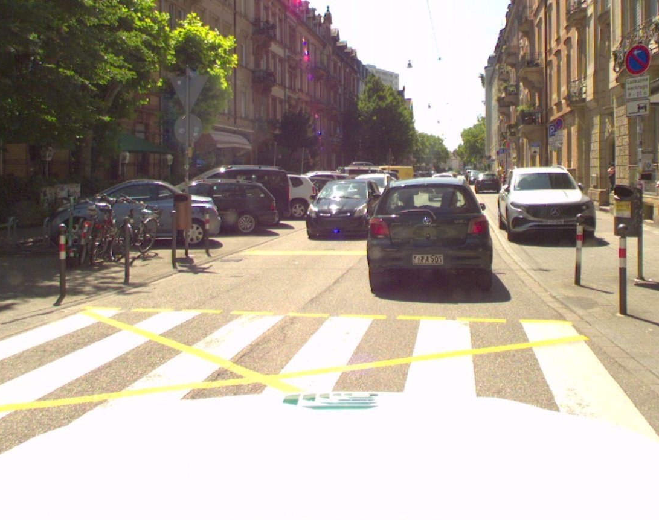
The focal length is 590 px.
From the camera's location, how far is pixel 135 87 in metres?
18.5

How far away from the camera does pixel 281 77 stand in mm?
47908

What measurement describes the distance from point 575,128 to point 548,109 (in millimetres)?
7618

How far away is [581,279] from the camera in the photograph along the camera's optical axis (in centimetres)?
829

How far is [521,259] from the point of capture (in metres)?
10.4

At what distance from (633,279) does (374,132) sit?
6268cm

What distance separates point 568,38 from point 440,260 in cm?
2526

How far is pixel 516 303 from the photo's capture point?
683 centimetres

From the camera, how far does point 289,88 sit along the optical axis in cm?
4987

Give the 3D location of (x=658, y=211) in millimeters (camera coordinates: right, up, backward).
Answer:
(8639, 1297, -15480)

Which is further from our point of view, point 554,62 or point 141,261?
point 554,62

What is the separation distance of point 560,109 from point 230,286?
27486 mm

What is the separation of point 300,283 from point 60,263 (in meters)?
4.60

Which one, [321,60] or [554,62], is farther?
[321,60]

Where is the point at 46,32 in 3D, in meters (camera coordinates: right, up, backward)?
(-5.15, 4.08, -10.13)

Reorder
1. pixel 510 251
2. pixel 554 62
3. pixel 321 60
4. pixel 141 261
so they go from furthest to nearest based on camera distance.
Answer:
pixel 321 60, pixel 554 62, pixel 510 251, pixel 141 261

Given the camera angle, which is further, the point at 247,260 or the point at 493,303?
the point at 247,260

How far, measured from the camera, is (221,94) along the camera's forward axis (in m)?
24.0

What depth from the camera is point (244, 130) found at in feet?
130

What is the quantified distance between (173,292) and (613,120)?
17885 mm

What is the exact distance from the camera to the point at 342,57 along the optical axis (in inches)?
2758

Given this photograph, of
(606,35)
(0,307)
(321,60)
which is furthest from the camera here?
(321,60)

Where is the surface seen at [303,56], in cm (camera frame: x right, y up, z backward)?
(-244, 1917, -5367)
